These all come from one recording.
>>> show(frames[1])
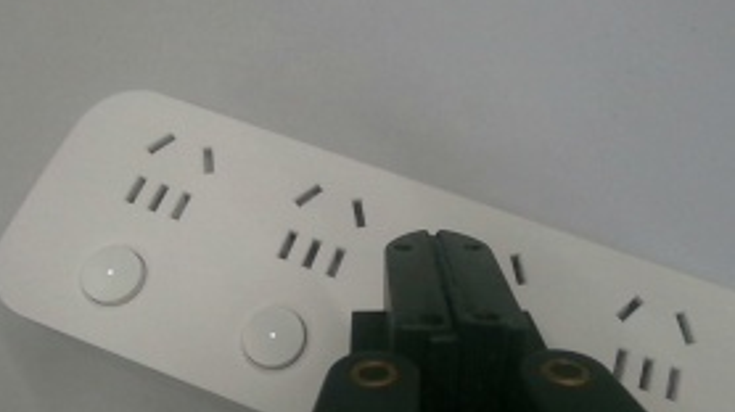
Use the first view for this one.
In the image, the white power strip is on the left.
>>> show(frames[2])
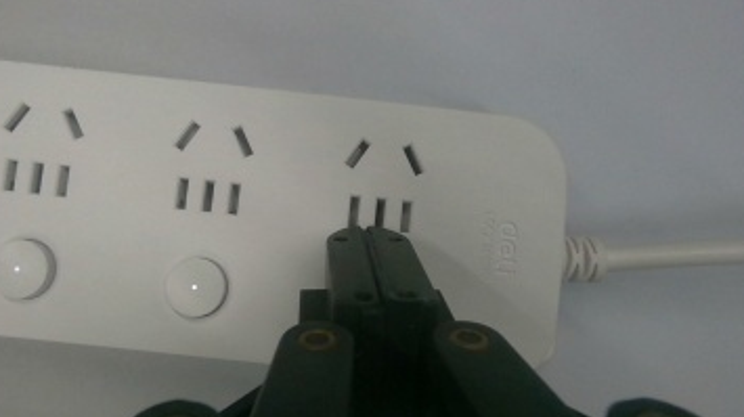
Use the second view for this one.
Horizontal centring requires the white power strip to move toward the right.
